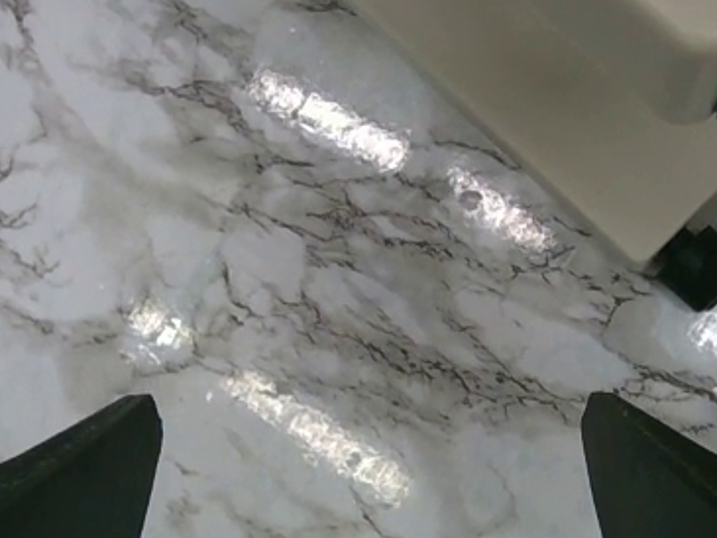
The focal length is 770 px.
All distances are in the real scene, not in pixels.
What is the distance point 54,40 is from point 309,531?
0.265 metres

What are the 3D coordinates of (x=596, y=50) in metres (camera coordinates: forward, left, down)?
(0.091, -0.028, -0.026)

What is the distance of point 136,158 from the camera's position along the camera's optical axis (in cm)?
36.8

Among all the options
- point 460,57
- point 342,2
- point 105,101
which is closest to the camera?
point 460,57

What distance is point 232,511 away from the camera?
338mm

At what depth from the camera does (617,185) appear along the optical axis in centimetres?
27.0

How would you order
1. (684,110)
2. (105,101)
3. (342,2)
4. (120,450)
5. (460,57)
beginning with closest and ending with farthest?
(684,110), (120,450), (460,57), (342,2), (105,101)

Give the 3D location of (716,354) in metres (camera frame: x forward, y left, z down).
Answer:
(0.280, -0.134, 0.032)

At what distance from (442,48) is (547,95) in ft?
0.145

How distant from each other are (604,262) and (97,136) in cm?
24.1

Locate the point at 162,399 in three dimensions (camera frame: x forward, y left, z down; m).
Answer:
(0.353, 0.089, 0.060)

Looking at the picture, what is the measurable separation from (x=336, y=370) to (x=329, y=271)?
0.138ft

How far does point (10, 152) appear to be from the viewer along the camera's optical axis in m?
0.392

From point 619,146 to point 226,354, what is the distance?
0.612ft

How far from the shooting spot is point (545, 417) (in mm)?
298

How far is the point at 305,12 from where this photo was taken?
0.346m

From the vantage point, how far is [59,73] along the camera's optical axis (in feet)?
1.266

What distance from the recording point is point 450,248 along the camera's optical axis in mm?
316

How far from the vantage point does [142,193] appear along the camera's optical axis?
365mm

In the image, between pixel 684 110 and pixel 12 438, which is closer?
pixel 684 110

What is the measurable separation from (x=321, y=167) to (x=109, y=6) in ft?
0.453

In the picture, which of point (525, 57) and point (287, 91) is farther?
point (287, 91)
